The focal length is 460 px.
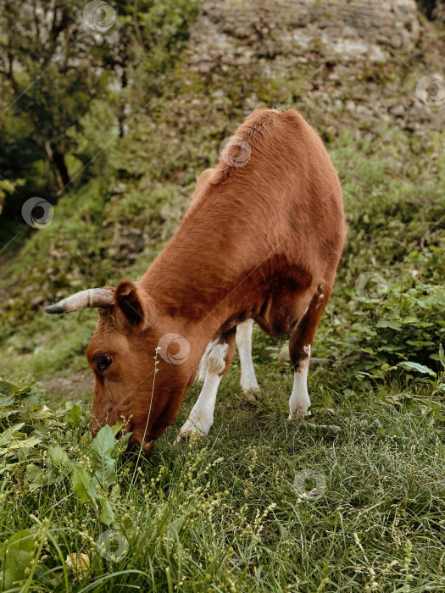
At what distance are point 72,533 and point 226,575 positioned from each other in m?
0.65

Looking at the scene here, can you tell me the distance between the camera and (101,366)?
2.54 m

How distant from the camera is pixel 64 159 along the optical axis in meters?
13.0

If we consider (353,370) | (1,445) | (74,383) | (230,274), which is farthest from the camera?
(74,383)

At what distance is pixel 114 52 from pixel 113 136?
2.65m

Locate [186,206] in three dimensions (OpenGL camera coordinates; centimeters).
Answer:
(-65, 161, -816)

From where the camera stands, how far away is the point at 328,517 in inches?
83.7

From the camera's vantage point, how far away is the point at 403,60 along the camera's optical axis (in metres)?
9.18

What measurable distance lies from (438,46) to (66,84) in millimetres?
8421

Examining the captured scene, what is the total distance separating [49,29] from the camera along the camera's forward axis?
11.3m

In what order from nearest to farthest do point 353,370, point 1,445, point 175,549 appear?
point 175,549
point 1,445
point 353,370

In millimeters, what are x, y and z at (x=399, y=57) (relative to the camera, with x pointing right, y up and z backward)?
(3565, 4818, -9203)

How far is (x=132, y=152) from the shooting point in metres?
9.04

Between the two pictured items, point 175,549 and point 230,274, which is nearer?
point 175,549

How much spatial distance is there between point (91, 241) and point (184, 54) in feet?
14.4

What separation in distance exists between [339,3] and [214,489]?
33.7 feet

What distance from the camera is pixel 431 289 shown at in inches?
157

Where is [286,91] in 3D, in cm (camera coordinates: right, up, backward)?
(125, 398, -886)

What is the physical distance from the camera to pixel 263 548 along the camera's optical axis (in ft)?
6.48

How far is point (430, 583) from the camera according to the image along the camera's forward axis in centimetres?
168

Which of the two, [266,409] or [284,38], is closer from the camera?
[266,409]

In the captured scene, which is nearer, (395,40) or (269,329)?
(269,329)

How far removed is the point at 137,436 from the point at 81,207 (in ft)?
25.5
